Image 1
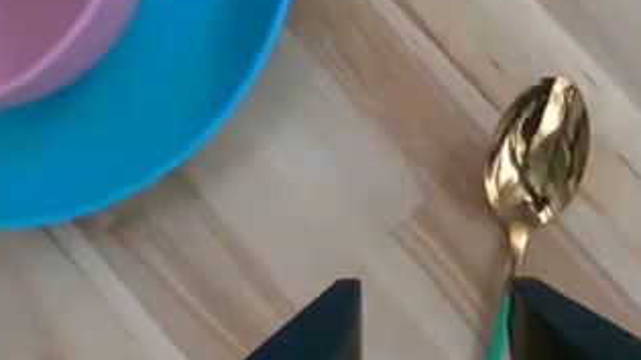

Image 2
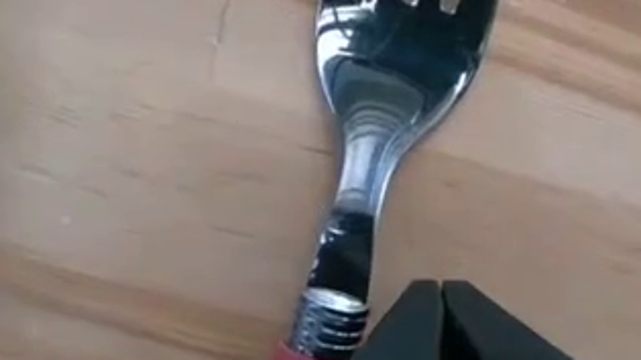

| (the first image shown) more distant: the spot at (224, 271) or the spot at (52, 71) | the spot at (224, 271) |
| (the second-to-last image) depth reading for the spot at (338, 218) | 29.8 cm |
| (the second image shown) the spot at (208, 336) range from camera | 11.8 cm |
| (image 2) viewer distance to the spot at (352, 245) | 10.2 cm |
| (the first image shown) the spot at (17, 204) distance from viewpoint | 30.0 cm |
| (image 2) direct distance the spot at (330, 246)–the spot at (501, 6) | 4.6 cm |
